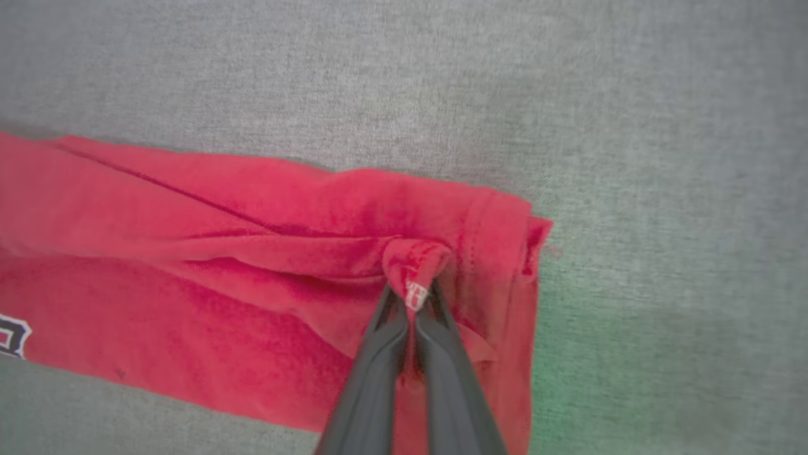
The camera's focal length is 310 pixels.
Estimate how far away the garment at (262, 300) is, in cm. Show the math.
Real size ≈ 9.7 cm
Opposite edges: (249, 415), (279, 159)
Size in pixels = √((279 − 249)² + (415 − 159)²) = 258 px
Depth = focal length × real size ÷ size in pixels = 310 × 9.7 ÷ 258 = 11.7 cm
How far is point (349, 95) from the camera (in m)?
0.128
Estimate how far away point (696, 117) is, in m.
0.110
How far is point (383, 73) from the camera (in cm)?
12.7
